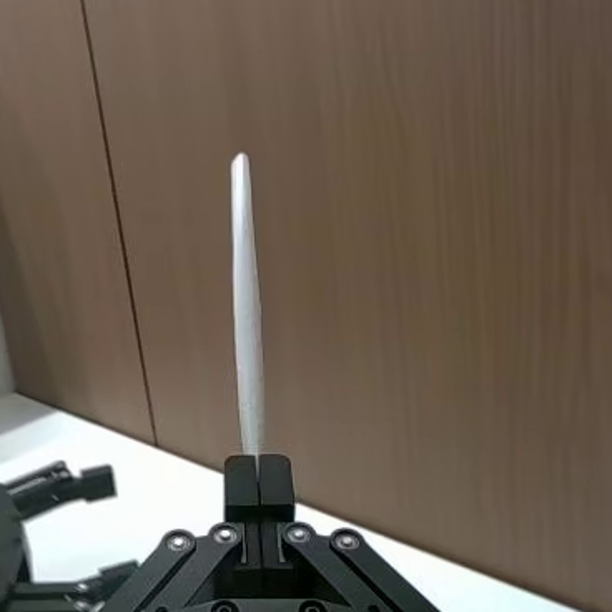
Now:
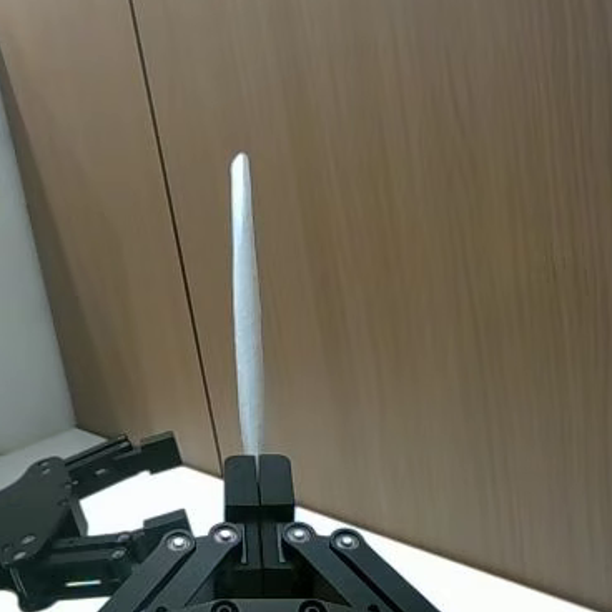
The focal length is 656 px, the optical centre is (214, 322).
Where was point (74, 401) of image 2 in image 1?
[13, 365]
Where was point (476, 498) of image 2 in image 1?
[394, 468]
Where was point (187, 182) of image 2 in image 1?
[127, 144]
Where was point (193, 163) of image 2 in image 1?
[133, 126]
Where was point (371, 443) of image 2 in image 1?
[298, 413]
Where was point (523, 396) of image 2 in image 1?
[440, 369]
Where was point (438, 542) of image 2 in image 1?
[357, 511]
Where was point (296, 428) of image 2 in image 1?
[228, 397]
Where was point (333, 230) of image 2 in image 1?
[267, 198]
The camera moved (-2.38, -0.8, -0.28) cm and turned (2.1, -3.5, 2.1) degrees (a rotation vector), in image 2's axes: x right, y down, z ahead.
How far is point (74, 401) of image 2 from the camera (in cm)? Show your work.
In image 1: (13, 365)
Lens distortion: small
Corrected for the turn = (13, 365) rotated by (-2.1, 3.5, -2.1) degrees = (58, 395)
Disparity in x = 58 − 74 = -16 px
Pixels from centre = 58 − 214 = -156 px
Depth = (focal length × move right − pixels from centre × move ahead) / disparity = (656 × (-2.38) − (-156) × (-0.28)) / (-16) = (-1561.28 − 43.68) / (-16) = -1604.96 / (-16) = 100.3 cm
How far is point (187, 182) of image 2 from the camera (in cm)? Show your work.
In image 1: (127, 144)
Lens distortion: small
Corrected for the turn = (127, 144) rotated by (-2.1, 3.5, -2.1) degrees = (162, 173)
Disparity in x = 162 − 187 = -25 px
Pixels from centre = 162 − 214 = -52 px
Depth = (focal length × move right − pixels from centre × move ahead) / disparity = (656 × (-2.38) − (-52) × (-0.28)) / (-25) = (-1561.28 − 14.56) / (-25) = -1575.84 / (-25) = 63.0 cm
